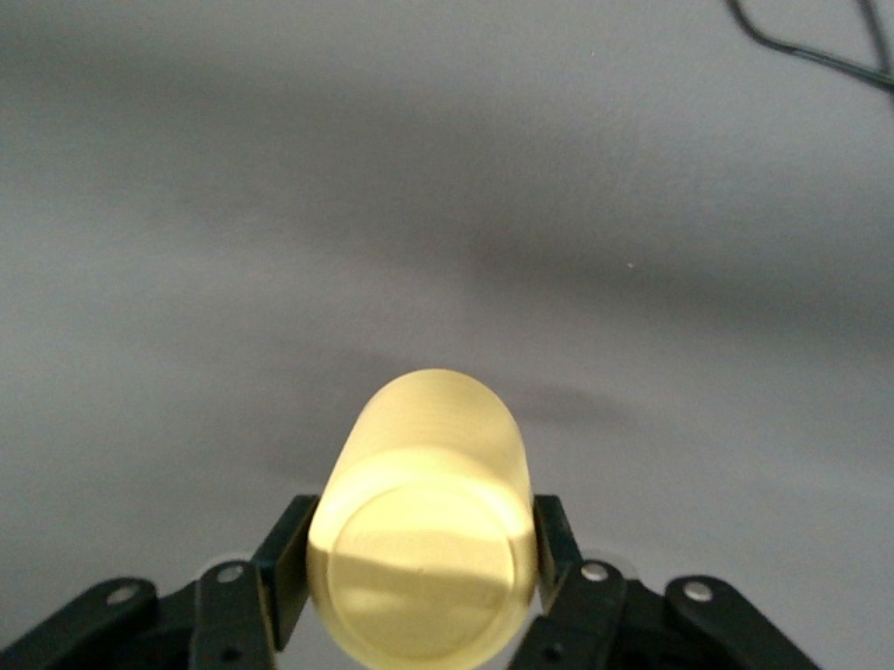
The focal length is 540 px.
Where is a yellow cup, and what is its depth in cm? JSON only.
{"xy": [423, 545], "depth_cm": 12.4}
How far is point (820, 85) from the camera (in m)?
0.276
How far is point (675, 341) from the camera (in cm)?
29.5
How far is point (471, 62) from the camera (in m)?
0.286
